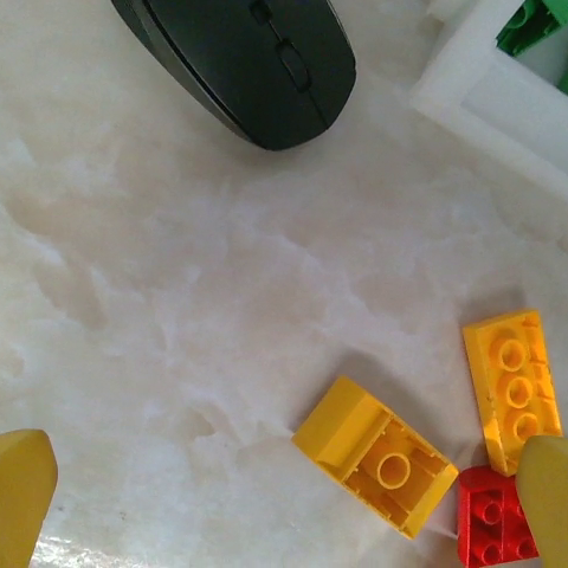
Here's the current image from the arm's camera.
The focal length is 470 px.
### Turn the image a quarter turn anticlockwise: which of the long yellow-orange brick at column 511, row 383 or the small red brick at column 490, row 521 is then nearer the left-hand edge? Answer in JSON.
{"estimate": "the long yellow-orange brick"}

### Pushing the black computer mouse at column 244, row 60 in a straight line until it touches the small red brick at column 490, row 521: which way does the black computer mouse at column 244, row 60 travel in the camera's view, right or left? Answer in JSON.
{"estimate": "right"}

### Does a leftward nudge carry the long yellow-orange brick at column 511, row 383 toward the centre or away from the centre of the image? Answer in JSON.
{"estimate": "toward the centre"}

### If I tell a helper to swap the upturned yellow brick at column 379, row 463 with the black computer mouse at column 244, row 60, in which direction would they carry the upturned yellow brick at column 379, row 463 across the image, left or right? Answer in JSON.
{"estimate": "left"}

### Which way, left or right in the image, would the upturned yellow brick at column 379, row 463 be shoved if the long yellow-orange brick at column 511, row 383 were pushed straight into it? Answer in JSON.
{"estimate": "left"}

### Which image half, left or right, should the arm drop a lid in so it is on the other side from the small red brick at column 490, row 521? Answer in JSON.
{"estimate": "left"}

